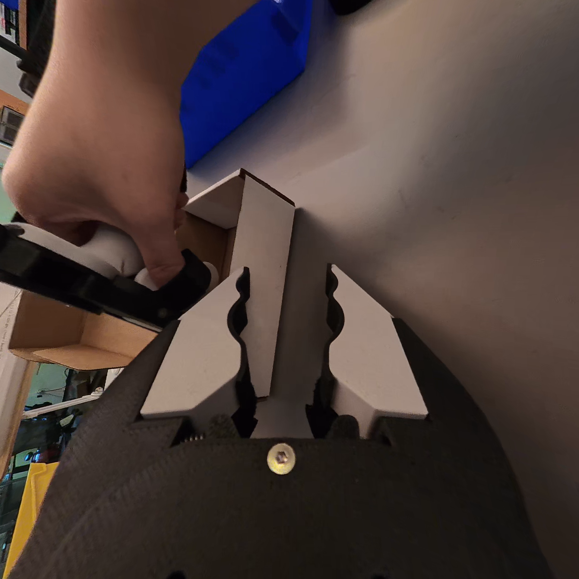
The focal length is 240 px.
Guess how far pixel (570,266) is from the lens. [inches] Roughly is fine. About 4 in
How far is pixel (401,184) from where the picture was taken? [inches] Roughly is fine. About 6 in
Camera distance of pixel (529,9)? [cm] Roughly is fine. About 11 cm
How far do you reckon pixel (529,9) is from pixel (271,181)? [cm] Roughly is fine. About 18 cm
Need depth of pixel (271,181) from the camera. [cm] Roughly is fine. About 23 cm
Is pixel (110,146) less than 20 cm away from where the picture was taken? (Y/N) Y
